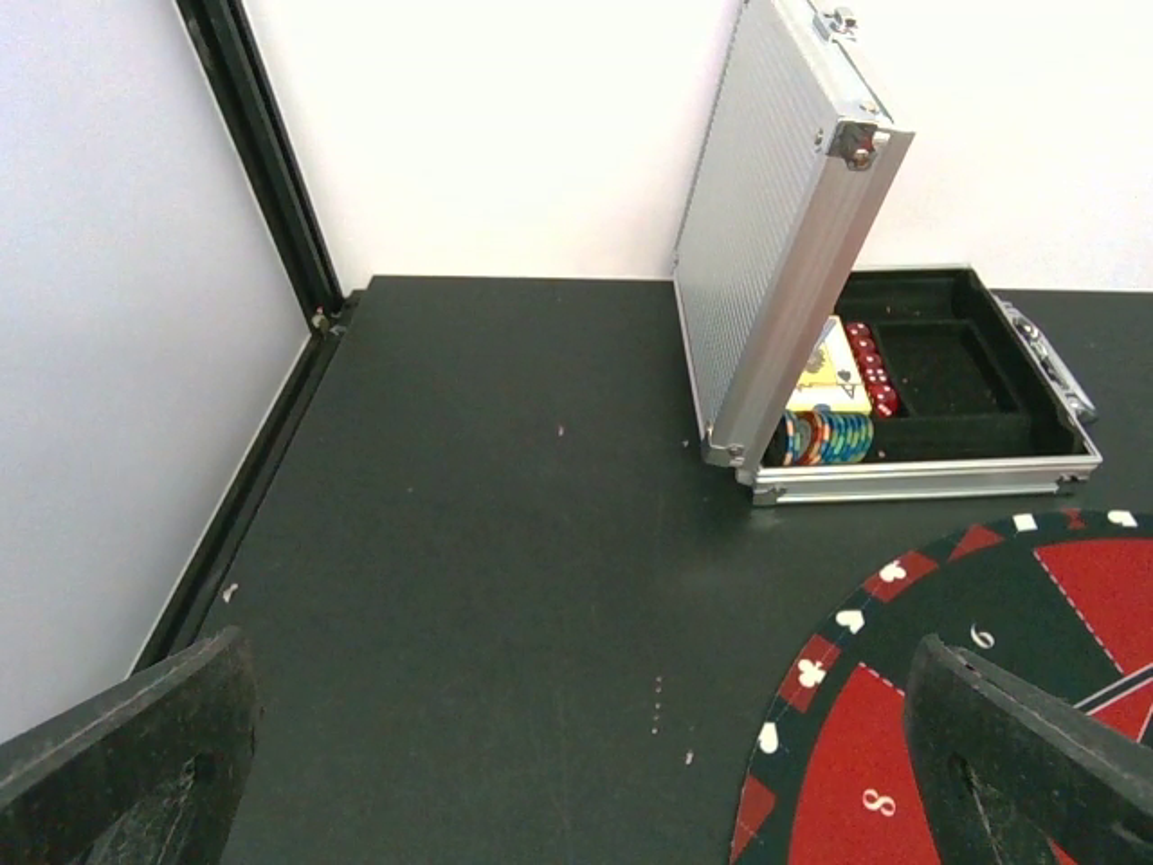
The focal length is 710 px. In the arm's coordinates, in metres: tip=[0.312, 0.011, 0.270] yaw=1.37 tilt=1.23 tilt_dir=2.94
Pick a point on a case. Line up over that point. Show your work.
Case: at (806, 145)
Spot straight below the gripper: below the image
Error right in the image: about 0.091 m
Error up in the image: about 0.253 m
Image right, in the arm's axes = (cos(yaw), sin(yaw)) = (cos(1.37), sin(1.37)) = (0.199, 0.980)
Image up, in the arm's axes = (-sin(yaw), cos(yaw)) = (-0.980, 0.199)
Move = error right * image right + error up * image up = 0.091 * (0.199, 0.980) + 0.253 * (-0.980, 0.199) = (-0.230, 0.140) m
Target = tip + move = (0.312, 0.011) + (-0.230, 0.140) = (0.082, 0.151) m
Distance to move = sqrt((-0.230)^2 + 0.140^2) = 0.269 m
Lined up already (within 0.02 m)? 0.269 >= 0.02, so no
